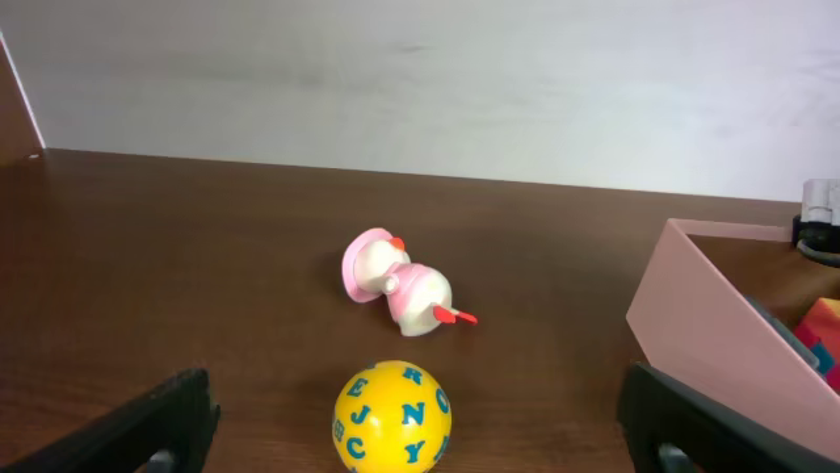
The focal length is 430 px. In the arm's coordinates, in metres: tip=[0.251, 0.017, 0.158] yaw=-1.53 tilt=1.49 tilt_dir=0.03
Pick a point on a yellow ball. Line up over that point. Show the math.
Yellow ball: at (391, 415)
Spot straight below the gripper: below the picture
Error right in the picture: about -0.006 m
Error up in the picture: about 0.078 m
Picture right, in the arm's axes = (cos(yaw), sin(yaw)) = (cos(-1.53), sin(-1.53)) = (0.041, -0.999)
Picture up, in the arm's axes = (-sin(yaw), cos(yaw)) = (0.999, 0.041)
Move = error right * picture right + error up * picture up = -0.006 * (0.041, -0.999) + 0.078 * (0.999, 0.041) = (0.078, 0.009) m
Target = tip + move = (0.251, 0.017) + (0.078, 0.009) = (0.329, 0.026) m
Length of the move = sqrt(0.078^2 + 0.009^2) = 0.079 m
Lined up already (within 0.02 m)? 0.079 >= 0.02, so no
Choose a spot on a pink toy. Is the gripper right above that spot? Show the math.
Pink toy: at (381, 271)
Spot straight below the gripper: below the picture
Error right in the picture: about -0.023 m
Error up in the picture: about 0.221 m
Picture right, in the arm's axes = (cos(yaw), sin(yaw)) = (cos(-1.53), sin(-1.53)) = (0.041, -0.999)
Picture up, in the arm's axes = (-sin(yaw), cos(yaw)) = (0.999, 0.041)
Move = error right * picture right + error up * picture up = -0.023 * (0.041, -0.999) + 0.221 * (0.999, 0.041) = (0.220, 0.032) m
Target = tip + move = (0.251, 0.017) + (0.220, 0.032) = (0.471, 0.049) m
Length of the move = sqrt(0.220^2 + 0.032^2) = 0.222 m
Lined up (within 0.02 m)? 0.222 >= 0.02, so no
